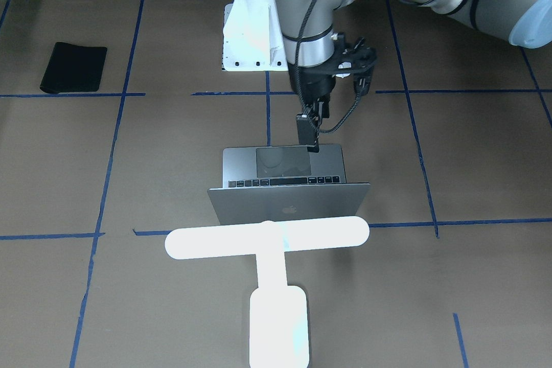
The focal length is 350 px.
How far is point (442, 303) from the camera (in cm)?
78.1
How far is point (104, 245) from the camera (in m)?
0.807
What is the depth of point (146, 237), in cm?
81.3
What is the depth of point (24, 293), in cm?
75.4
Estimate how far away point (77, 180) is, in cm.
86.6
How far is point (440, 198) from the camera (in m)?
0.889
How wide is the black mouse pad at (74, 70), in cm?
13.7
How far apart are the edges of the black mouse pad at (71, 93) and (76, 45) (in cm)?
16.3
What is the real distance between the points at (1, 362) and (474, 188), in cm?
111.4
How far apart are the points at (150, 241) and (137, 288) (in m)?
0.104
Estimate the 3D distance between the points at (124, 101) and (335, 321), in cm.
78.8
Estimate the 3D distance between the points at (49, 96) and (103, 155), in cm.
25.8
